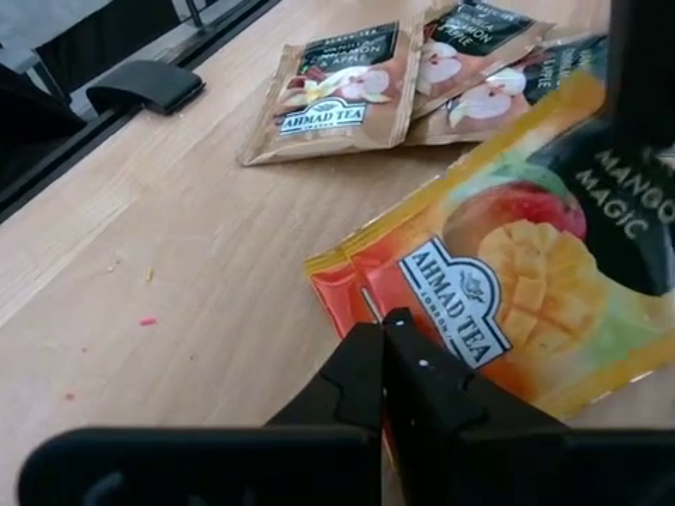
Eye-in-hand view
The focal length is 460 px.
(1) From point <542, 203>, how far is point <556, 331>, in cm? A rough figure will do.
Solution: 3
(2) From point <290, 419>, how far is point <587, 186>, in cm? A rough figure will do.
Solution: 9
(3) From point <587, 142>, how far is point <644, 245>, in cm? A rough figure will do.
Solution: 3
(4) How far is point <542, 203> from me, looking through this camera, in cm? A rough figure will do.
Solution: 11
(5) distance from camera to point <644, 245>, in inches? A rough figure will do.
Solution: 4
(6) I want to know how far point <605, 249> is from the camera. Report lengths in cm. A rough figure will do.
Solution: 10
